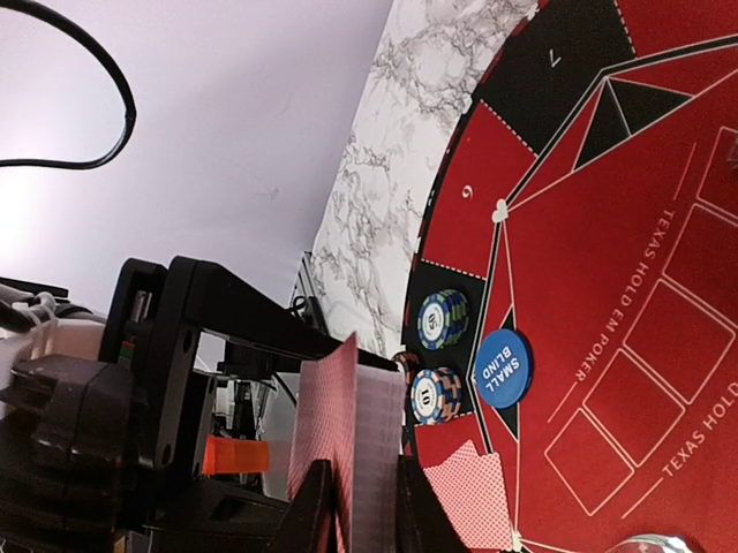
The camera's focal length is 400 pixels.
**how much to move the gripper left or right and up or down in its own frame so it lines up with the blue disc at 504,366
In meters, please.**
Right by 0.086 m / down by 0.060 m.

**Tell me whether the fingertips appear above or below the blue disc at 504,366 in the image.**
Below.

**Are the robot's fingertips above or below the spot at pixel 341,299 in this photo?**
Below.

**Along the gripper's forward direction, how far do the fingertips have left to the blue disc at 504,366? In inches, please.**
Roughly 4.5 in.

